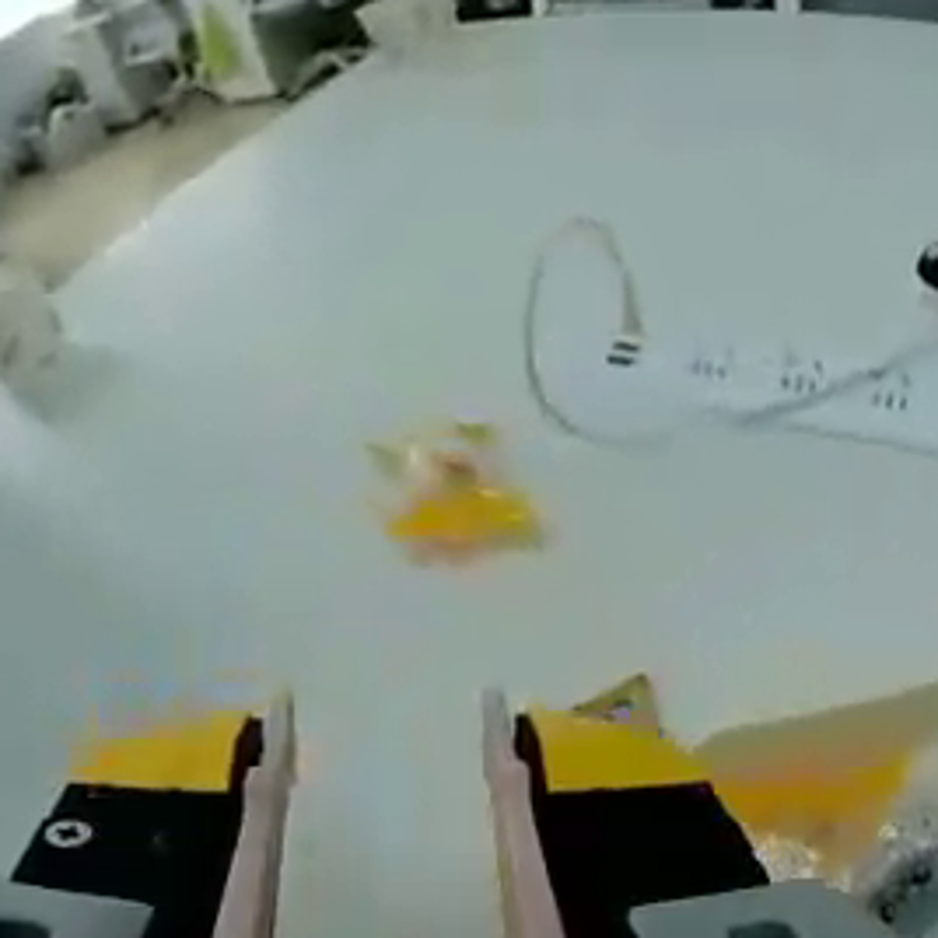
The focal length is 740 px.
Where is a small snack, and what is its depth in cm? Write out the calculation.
Position in the image: (460, 512)
Edge pixels: (392, 507), (504, 482)
Size in the image = √((504 − 392)² + (507 − 482)²) = 115 px
Physical size ≈ 4.5 cm
Depth = focal length × physical size / size in the image = 740 × 4.5 / 115 = 29.0 cm
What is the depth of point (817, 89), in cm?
50.1
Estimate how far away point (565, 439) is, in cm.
31.1
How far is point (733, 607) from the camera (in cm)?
22.6
